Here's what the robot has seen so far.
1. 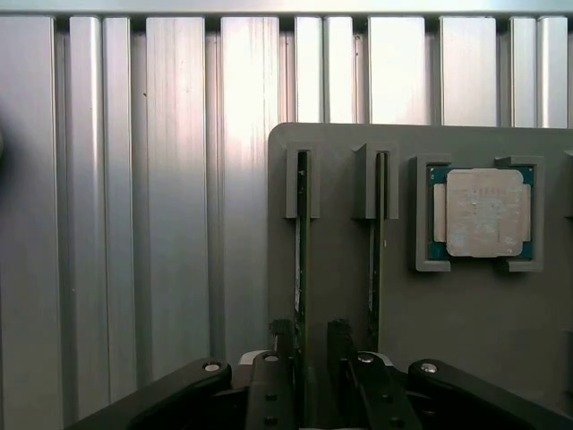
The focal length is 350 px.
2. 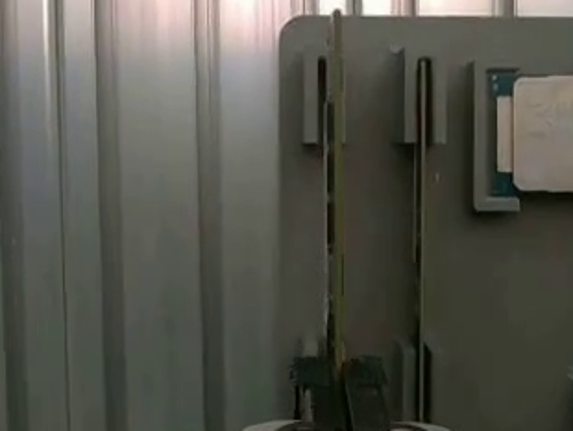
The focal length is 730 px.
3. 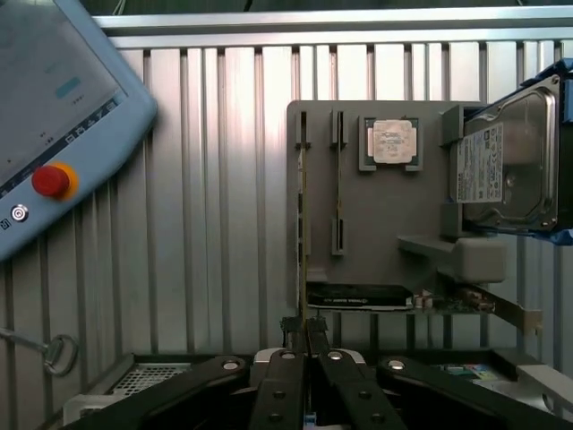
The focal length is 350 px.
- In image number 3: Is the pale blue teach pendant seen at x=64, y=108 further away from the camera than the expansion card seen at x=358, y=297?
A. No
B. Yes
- B
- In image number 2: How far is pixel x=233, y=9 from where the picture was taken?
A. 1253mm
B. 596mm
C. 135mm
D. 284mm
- D
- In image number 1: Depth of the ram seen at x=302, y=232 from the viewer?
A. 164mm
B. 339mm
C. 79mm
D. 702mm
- A
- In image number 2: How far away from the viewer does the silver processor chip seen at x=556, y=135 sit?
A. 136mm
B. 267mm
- B
